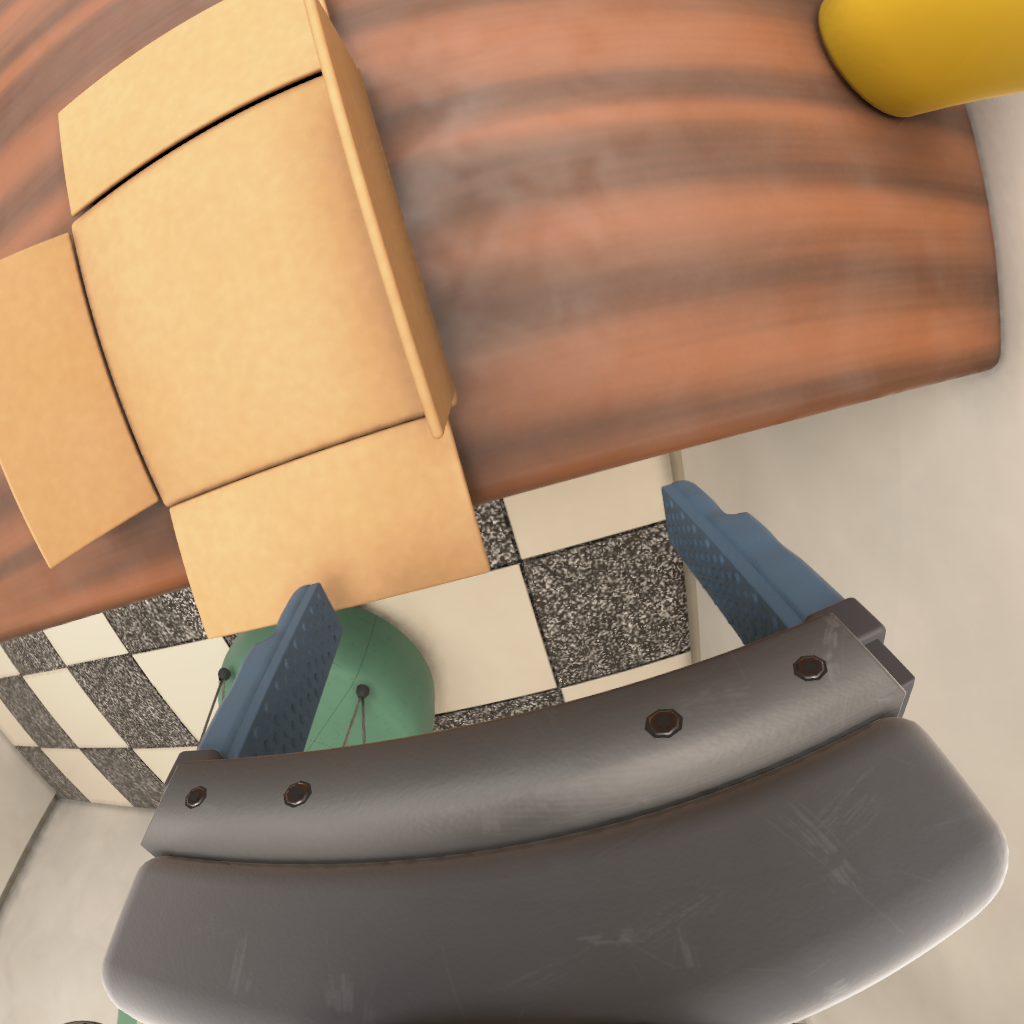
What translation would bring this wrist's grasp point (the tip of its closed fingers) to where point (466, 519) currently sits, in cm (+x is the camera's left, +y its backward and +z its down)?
(1.0, -2.3, -1.3)

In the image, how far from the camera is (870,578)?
38.5cm

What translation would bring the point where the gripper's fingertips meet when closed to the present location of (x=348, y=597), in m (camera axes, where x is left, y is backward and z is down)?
(0.056, -0.027, 0.016)

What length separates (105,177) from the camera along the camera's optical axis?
11.8cm

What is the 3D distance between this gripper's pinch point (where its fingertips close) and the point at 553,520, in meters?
0.885

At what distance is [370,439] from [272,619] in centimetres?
8.3

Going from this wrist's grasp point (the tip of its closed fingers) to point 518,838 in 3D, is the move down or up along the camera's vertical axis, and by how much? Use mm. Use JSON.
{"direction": "down", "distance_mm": 20}

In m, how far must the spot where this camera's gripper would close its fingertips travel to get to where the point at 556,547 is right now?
0.914

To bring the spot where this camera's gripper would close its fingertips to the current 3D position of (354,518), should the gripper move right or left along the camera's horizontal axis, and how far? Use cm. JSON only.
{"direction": "left", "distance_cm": 5.2}

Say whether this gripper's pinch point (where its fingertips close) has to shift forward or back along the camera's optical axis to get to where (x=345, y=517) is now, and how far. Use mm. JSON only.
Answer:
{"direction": "forward", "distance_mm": 24}

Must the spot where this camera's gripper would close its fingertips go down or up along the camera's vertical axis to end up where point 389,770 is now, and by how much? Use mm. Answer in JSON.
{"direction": "down", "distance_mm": 19}

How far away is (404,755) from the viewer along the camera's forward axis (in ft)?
0.200

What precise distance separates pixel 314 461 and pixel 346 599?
53 millimetres

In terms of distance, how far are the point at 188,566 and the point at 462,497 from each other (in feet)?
0.408

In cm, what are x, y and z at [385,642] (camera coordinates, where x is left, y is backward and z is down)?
(27.2, -101.9, 28.1)

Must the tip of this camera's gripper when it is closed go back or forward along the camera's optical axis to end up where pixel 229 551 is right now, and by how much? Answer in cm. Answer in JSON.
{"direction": "forward", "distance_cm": 2.7}

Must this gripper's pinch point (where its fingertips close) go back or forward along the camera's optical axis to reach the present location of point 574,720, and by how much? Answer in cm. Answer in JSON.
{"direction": "back", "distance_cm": 9.2}

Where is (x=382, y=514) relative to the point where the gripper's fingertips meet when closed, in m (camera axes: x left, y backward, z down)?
(0.041, -0.024, -0.015)

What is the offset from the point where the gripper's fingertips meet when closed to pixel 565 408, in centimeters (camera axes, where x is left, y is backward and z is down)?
(-2.6, -3.1, -5.5)

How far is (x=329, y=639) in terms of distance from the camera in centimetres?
14.4
